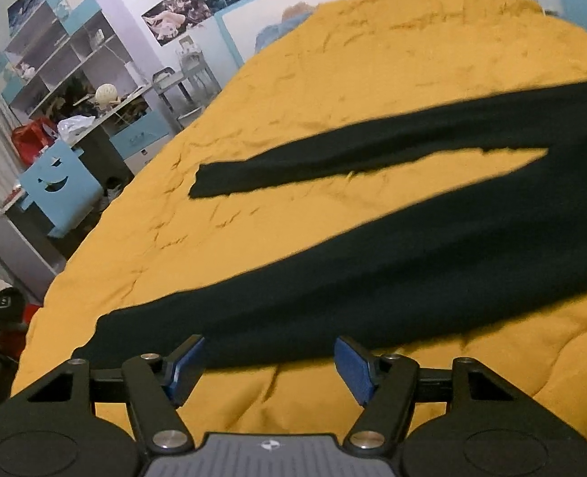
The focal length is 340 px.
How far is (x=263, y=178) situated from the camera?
0.447 metres

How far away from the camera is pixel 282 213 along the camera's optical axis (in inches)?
14.29

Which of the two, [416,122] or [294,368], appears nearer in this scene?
[294,368]

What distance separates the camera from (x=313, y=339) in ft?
0.603

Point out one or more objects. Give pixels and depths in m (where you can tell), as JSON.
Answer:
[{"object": "orange bedspread", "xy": [313, 74]}, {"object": "blue chair", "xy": [56, 186], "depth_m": 1.226}]

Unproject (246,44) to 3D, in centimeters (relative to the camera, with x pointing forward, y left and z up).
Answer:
(159.0, 24.0, 106.0)

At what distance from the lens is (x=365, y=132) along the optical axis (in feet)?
1.408

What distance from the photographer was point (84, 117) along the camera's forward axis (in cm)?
155.0

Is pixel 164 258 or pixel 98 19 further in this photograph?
pixel 98 19

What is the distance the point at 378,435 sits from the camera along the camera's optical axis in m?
0.059

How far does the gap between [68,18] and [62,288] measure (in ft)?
5.679

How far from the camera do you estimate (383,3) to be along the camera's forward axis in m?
1.040

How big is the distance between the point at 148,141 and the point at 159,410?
73.32 inches

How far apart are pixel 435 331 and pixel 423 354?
0.014m

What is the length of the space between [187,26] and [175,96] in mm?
427

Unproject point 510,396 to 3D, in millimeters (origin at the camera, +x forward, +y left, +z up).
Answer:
(68, -59, -40)

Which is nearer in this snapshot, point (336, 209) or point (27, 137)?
point (336, 209)

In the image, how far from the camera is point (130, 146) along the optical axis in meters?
1.682
